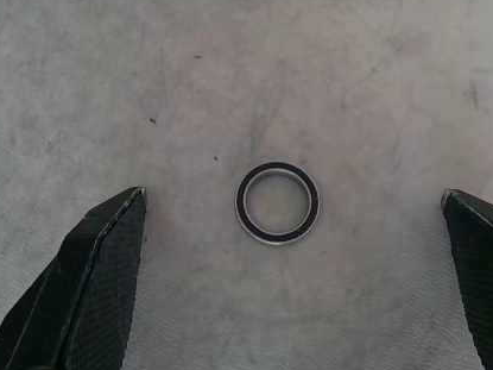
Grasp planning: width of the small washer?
1.9 centimeters
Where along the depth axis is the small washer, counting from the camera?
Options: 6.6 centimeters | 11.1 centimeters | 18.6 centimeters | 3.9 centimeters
11.1 centimeters
